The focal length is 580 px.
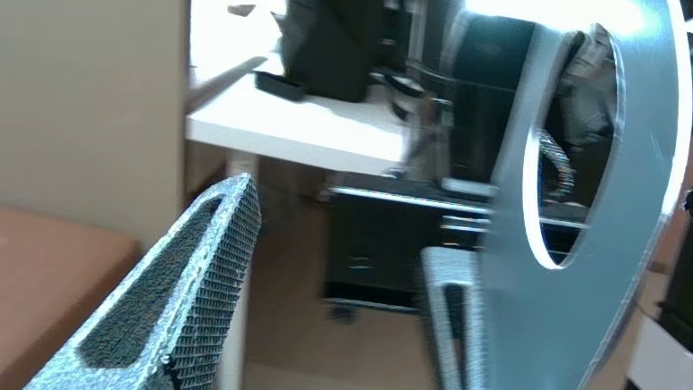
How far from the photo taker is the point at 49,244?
0.88 m

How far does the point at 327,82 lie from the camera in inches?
39.05

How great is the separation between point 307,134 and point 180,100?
17.3 centimetres

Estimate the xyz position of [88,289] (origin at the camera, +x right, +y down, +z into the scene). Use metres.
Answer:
(-0.338, 0.127, 0.817)

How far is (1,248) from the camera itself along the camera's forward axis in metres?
0.86

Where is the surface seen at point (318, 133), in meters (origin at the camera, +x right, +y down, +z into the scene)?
(-0.037, -0.088, 0.857)

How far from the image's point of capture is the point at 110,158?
87.2 centimetres

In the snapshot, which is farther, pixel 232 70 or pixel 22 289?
pixel 232 70

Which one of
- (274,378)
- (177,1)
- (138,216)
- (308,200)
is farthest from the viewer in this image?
(308,200)

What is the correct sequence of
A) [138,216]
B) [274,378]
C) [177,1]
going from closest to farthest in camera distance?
1. [177,1]
2. [138,216]
3. [274,378]

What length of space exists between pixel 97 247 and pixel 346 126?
40.3cm

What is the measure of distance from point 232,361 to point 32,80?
0.55m

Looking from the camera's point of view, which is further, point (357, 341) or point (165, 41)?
point (357, 341)

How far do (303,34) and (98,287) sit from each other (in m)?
0.48

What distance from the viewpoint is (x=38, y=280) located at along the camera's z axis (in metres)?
0.81

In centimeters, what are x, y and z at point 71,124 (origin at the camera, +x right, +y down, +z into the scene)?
(-37.5, -9.6, 85.7)

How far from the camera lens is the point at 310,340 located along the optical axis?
150.1 centimetres

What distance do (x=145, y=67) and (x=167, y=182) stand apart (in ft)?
0.55

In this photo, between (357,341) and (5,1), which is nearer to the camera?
(5,1)

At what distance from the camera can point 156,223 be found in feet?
3.00

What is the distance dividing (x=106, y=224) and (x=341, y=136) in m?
0.38

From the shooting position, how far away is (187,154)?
2.847ft

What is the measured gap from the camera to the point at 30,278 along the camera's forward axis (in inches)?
31.73
